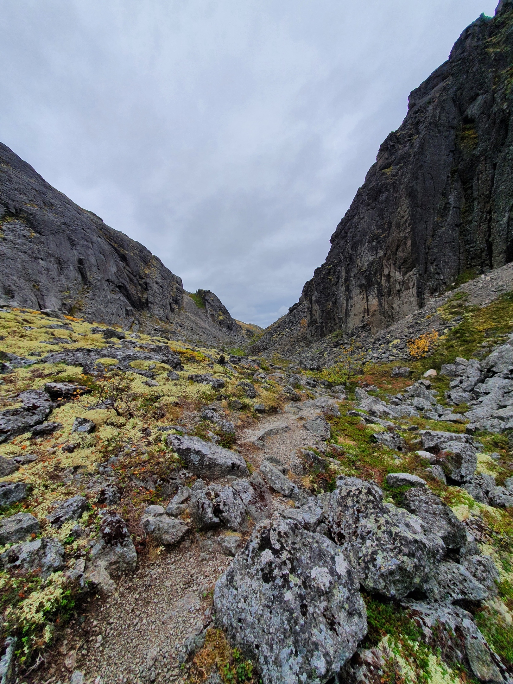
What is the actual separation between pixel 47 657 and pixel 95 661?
2.18 ft

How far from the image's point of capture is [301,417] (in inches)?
591

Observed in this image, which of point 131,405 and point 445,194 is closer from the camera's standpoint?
point 131,405

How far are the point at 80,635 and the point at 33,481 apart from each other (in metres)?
4.01

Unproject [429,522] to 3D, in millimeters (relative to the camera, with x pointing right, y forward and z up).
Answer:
(4254, 5926, -4441)

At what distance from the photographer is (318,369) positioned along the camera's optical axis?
39531 millimetres

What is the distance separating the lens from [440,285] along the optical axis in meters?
34.2

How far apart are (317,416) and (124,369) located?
12.8 m

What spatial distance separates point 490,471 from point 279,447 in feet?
24.9

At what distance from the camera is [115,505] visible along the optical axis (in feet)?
20.4

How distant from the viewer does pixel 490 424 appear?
1137 centimetres

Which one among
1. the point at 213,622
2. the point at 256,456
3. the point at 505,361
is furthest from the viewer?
the point at 505,361

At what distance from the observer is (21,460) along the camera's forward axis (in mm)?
6875

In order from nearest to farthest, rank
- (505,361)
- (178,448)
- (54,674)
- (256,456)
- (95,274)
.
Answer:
(54,674) → (178,448) → (256,456) → (505,361) → (95,274)

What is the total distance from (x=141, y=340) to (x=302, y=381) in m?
19.4

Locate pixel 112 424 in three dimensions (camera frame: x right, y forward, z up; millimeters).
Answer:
(-5662, 9484, -3245)

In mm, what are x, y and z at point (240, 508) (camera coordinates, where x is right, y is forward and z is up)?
(-449, 6645, -4595)

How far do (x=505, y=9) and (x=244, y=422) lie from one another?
235ft

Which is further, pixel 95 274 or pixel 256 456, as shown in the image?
pixel 95 274

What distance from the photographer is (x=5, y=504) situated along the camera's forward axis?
220 inches

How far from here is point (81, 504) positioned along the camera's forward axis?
5.81 meters

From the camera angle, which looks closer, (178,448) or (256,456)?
(178,448)

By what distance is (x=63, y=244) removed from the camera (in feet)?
141
